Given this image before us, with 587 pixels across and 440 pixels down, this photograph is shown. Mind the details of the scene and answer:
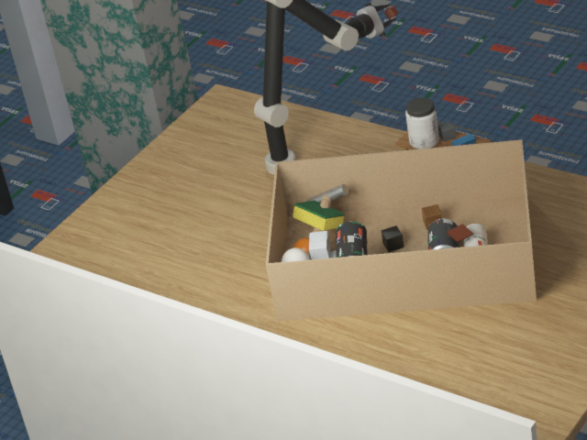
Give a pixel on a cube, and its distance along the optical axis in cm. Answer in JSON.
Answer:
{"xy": [431, 214], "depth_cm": 425.7}

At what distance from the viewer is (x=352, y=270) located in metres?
3.990

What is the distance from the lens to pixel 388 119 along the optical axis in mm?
6131

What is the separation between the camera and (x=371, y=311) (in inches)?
159.85

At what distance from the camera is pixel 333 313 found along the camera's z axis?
160.21 inches

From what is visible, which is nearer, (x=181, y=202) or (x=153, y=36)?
(x=181, y=202)

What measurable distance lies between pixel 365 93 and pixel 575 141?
32.33 inches

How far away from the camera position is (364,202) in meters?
4.363

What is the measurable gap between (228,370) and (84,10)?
5.070ft

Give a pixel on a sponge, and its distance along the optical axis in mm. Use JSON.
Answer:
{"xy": [318, 215], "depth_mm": 4205}

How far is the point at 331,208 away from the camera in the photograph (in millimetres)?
4261

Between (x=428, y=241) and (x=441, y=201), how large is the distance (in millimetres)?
218

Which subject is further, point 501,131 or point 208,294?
point 501,131

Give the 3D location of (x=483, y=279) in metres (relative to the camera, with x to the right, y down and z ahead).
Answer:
(0.431, 0.134, 3.985)

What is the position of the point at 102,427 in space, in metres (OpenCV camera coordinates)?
(-0.479, 0.520, 4.408)

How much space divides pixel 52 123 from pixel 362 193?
217.4 centimetres

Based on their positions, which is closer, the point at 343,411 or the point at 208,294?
the point at 343,411

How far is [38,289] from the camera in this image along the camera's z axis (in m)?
4.196

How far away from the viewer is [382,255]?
3.958 m
